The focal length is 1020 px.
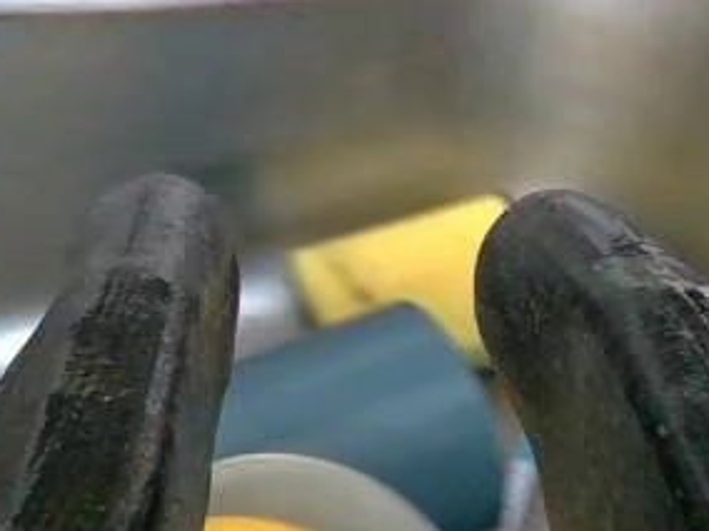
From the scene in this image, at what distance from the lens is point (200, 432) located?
0.076 m

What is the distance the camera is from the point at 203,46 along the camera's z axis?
34.1 centimetres

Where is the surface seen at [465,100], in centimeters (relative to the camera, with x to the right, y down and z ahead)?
(4.3, -6.5, 39.1)

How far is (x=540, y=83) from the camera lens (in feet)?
1.285

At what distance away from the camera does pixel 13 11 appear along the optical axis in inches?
12.19

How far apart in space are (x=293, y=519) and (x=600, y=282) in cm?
17.9

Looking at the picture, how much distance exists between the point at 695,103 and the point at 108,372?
333 millimetres

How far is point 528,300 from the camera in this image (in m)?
0.096

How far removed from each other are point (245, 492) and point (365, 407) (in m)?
0.045

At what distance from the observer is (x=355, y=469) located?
0.905 feet

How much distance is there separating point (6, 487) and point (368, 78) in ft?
1.062

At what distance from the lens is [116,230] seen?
0.088 metres

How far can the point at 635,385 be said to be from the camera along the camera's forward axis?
72 mm

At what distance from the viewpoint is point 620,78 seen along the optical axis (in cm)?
38.2

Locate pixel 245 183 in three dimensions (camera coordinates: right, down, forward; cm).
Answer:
(-4.2, -3.2, 38.3)

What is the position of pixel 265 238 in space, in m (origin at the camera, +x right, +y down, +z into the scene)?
(-0.036, -0.012, 0.401)
